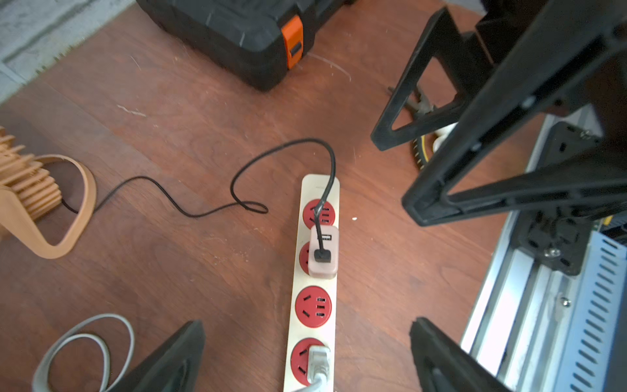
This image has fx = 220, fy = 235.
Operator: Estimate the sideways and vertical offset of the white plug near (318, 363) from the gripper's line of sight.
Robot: Right by 9mm and down by 120mm
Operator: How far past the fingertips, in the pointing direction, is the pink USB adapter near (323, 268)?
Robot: 90mm
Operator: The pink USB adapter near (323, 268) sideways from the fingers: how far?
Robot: Right by 13mm
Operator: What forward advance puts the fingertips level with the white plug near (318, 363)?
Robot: 51mm
